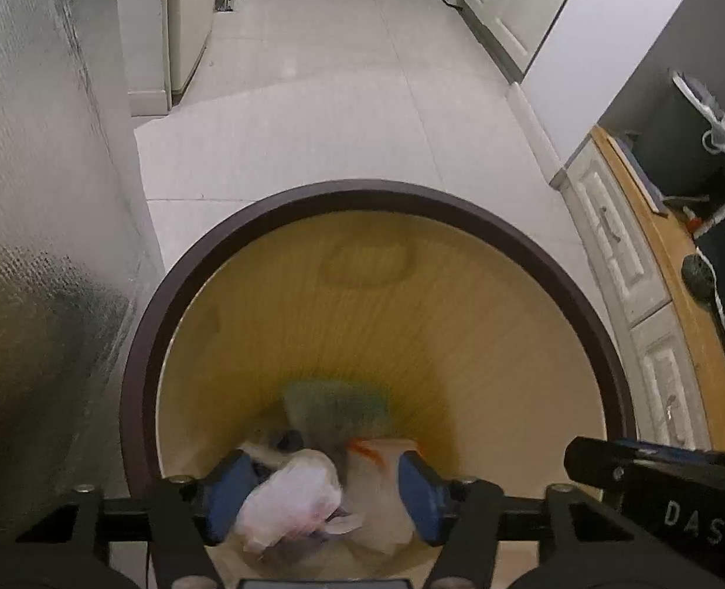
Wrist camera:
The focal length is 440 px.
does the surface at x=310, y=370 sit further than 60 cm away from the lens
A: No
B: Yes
A
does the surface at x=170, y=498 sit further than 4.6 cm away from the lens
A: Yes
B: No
A
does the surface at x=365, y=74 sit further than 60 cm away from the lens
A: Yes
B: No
A
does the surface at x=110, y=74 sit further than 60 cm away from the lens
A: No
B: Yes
A
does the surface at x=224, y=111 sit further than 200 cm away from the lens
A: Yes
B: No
B
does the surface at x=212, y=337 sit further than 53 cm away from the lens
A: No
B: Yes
A
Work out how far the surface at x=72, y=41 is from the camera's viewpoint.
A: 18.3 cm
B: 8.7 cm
A
